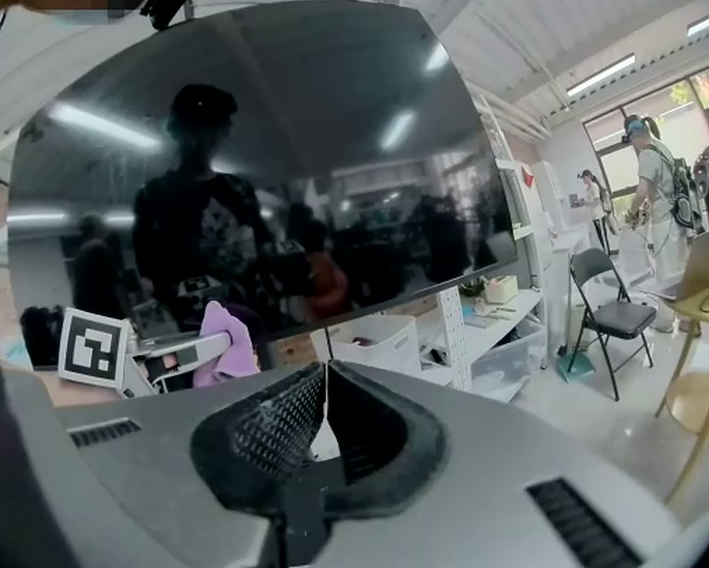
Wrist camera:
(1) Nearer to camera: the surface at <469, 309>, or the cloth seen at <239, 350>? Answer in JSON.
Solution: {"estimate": "cloth seen at <239, 350>"}
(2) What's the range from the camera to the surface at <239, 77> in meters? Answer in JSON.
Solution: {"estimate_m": 0.22}
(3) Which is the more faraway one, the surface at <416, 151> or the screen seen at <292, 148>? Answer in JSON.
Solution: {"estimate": "surface at <416, 151>"}
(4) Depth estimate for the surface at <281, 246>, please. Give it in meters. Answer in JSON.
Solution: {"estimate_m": 0.28}
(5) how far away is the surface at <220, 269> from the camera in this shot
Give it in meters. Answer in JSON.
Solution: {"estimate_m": 0.27}
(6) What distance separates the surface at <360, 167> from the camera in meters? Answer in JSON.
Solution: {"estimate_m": 0.30}
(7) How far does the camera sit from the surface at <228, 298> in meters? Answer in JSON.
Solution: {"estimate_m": 0.27}
